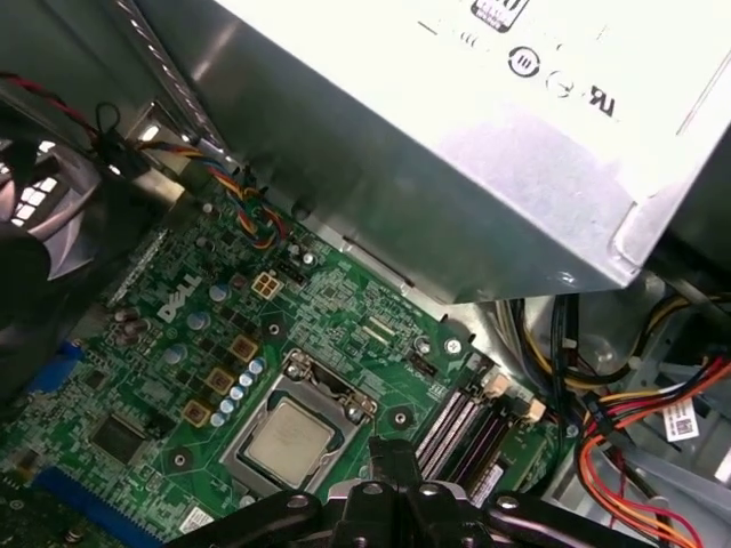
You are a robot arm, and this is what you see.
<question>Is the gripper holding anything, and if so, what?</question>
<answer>Nothing that can be seen</answer>
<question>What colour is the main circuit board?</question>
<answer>Green</answer>
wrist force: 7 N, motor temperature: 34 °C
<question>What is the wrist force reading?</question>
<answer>7 N</answer>
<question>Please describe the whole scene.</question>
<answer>This is the inside of an open desktop computer, with a Dell motherboard and a processor sitting in its socket. A large metal box with printed markings is above the board, a fan is on the left, and bundles of cables run along the right. Part of a dark gripper shows at the bottom edge.</answer>
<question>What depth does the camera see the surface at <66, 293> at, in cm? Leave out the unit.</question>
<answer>16.4</answer>
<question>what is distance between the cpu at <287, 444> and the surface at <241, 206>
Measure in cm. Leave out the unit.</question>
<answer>11.6</answer>
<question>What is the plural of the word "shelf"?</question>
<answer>The plural of "shelf" is "shelves".</answer>
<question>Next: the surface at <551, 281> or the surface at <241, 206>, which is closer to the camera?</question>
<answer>surface at <551, 281></answer>
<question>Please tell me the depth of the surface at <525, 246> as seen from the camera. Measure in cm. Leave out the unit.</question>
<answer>9.7</answer>
